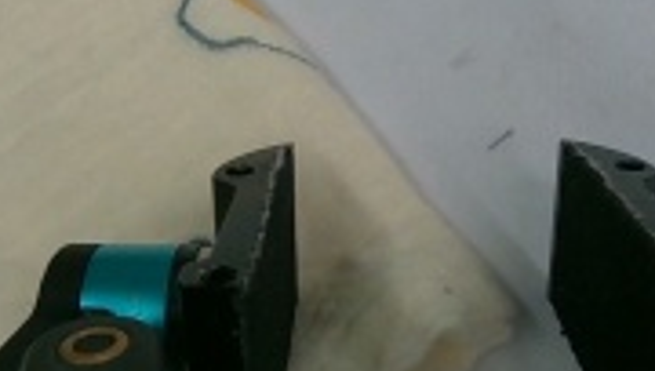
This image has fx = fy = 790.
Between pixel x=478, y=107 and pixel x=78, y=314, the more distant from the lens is pixel x=478, y=107.
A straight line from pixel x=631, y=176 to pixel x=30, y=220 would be 78 millimeters long.
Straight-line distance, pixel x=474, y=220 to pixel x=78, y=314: 60 millimeters.
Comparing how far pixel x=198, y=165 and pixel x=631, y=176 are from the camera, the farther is pixel x=198, y=165.
